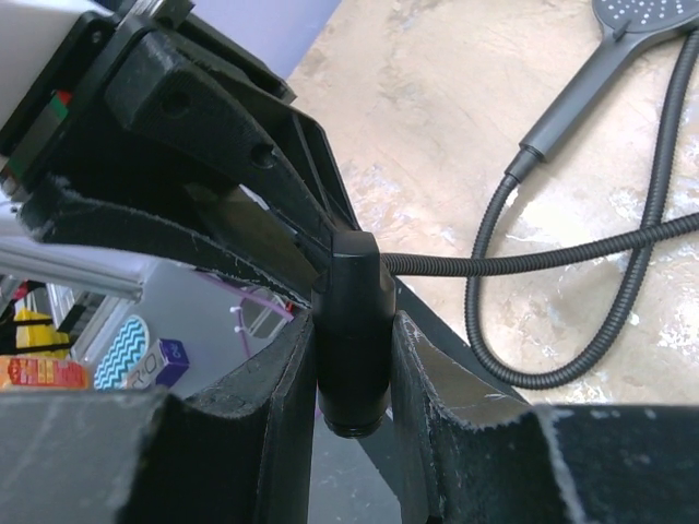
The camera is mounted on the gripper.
Point (595, 320) lies at roughly thirty-five centimetres from the camera.
Between point (418, 105) and point (625, 26), the one that comes first in depth is point (625, 26).
The distance from the camera to point (597, 164) comes out to thirty-eight centimetres.
In camera coordinates, point (79, 119) has a depth of eleven centimetres.
Point (411, 154) sits fifty centimetres from the camera.
